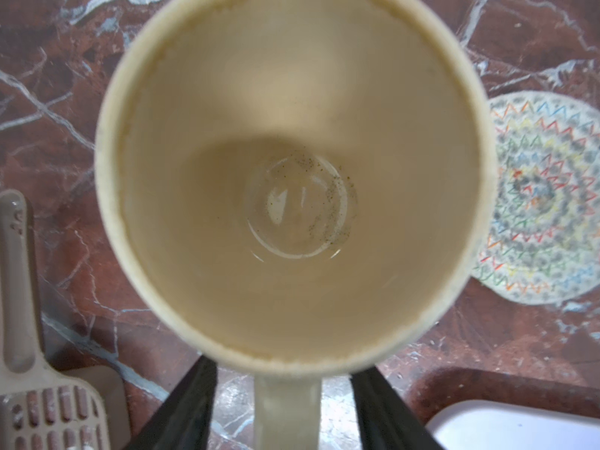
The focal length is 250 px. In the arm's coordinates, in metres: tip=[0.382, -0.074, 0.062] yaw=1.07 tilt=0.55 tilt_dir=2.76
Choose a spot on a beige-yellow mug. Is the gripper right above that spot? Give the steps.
Beige-yellow mug: at (346, 213)
Going straight down, the gripper lands at: (281, 370)
Error right in the picture ≈ 0.031 m
Error up in the picture ≈ 0.058 m
Picture right, in the arm's axes = (cos(yaw), sin(yaw)) = (cos(1.07), sin(1.07)) = (0.480, 0.877)
Picture up, in the arm's axes = (-sin(yaw), cos(yaw)) = (-0.877, 0.480)
Move = error right · picture right + error up · picture up = 0.031 · (0.480, 0.877) + 0.058 · (-0.877, 0.480) = (-0.036, 0.055) m
New position = tip + move = (0.382, -0.074) + (-0.036, 0.055) = (0.346, -0.019) m
Distance to move = √((-0.036)² + 0.055²) = 0.066 m
Lined up (within 0.02 m)? 0.066 ≥ 0.02, so no
